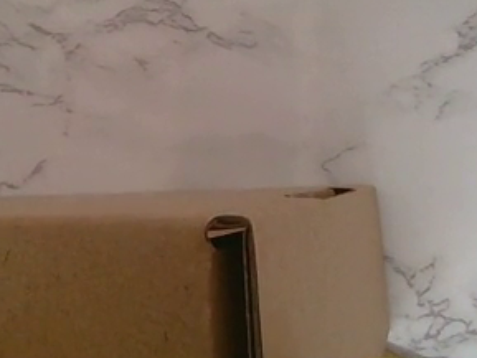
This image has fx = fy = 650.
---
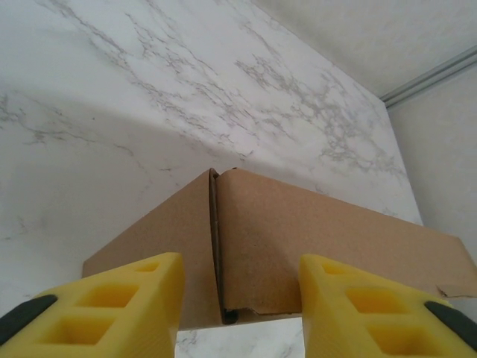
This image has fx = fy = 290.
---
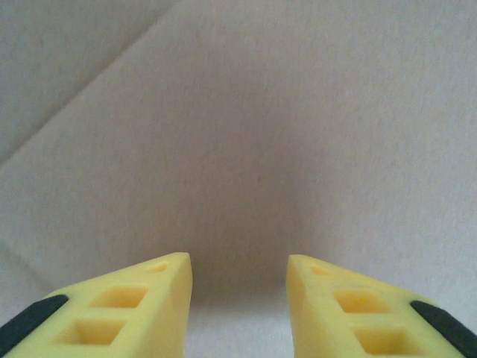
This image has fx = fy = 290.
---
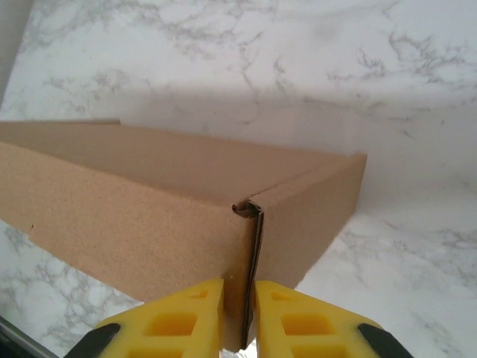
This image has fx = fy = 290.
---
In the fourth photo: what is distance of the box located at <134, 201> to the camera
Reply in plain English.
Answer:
From where the picture was taken, the box located at <134, 201> is about 106 millimeters away.
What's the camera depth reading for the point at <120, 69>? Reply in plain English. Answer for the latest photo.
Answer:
The point at <120, 69> sits 414 millimeters from the camera.
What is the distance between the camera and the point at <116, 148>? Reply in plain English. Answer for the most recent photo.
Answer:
Relative to the camera, the point at <116, 148> sits at a depth of 165 millimeters.
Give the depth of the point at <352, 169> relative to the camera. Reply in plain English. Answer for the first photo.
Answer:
In camera coordinates, the point at <352, 169> has a depth of 233 millimeters.
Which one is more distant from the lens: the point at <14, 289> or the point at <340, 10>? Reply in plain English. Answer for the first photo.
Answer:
Between the point at <14, 289> and the point at <340, 10>, the object deeper in the scene is the point at <340, 10>.
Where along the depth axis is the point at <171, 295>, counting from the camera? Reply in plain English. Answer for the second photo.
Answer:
Relative to the camera, the point at <171, 295> sits at a depth of 82 millimeters.
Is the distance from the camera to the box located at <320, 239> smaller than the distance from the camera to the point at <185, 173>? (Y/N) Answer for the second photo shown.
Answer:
Y
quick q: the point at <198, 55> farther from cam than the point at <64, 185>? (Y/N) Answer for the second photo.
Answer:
Y
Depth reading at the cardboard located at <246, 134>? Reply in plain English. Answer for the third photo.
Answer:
The range from the camera to the cardboard located at <246, 134> is 93 millimeters.
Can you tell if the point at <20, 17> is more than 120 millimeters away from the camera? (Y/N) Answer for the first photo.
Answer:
Y
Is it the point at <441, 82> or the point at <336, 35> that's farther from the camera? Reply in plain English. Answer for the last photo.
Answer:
Of the point at <441, 82> and the point at <336, 35>, the more distant from the viewpoint is the point at <336, 35>.
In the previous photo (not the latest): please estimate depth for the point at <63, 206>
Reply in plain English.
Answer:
Along the camera's viewing axis, the point at <63, 206> is 90 millimeters out.
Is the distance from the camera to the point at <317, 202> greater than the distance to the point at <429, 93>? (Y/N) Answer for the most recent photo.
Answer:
N
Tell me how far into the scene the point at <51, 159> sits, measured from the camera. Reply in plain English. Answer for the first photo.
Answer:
Relative to the camera, the point at <51, 159> sits at a depth of 267 millimeters.
